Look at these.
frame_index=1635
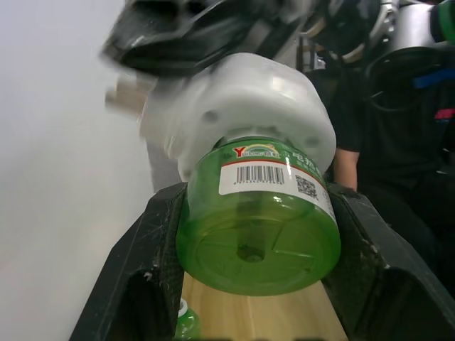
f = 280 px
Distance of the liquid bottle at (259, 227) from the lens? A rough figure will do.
around 6 centimetres

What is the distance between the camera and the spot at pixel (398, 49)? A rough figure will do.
around 24 centimetres

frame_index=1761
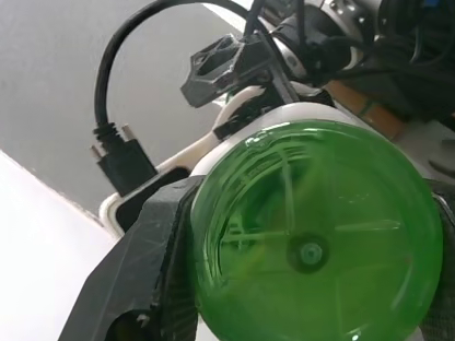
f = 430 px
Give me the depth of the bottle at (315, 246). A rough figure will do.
around 8 centimetres

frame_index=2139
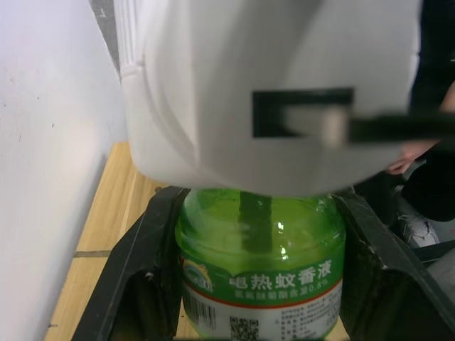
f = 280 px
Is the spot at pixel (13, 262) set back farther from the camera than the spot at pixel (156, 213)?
yes

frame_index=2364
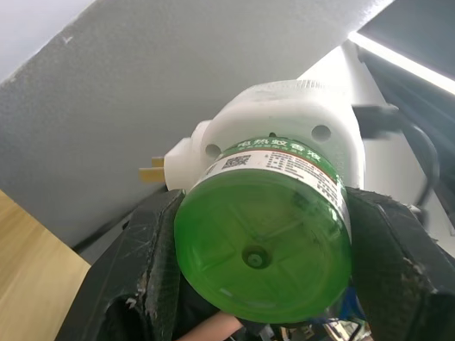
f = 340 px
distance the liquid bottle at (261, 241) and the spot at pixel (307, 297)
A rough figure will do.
around 2 centimetres

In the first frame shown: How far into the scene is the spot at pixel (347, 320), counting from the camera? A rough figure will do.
around 7 centimetres

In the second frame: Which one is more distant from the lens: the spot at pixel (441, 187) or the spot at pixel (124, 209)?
the spot at pixel (124, 209)

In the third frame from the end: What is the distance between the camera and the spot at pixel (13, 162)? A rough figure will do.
around 70 centimetres

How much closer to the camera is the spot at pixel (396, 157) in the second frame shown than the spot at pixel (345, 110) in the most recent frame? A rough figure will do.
4 centimetres

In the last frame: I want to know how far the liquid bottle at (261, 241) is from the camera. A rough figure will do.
around 8 centimetres

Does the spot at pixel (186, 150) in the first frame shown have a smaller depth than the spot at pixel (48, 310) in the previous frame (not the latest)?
yes

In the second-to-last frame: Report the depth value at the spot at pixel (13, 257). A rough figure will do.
around 24 centimetres

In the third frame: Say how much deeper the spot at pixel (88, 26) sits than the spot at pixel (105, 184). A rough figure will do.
around 12 centimetres

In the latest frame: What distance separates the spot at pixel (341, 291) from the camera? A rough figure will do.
around 8 centimetres

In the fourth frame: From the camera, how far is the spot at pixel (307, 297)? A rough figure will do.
around 9 centimetres

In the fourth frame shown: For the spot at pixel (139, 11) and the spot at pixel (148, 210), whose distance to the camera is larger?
the spot at pixel (139, 11)

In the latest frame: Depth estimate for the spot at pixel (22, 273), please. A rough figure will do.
around 40 centimetres

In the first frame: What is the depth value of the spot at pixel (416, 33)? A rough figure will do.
around 24 centimetres

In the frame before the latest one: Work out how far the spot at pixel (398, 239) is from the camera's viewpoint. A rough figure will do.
around 6 centimetres

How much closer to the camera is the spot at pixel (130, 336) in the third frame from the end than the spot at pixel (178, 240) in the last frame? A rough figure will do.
2 centimetres

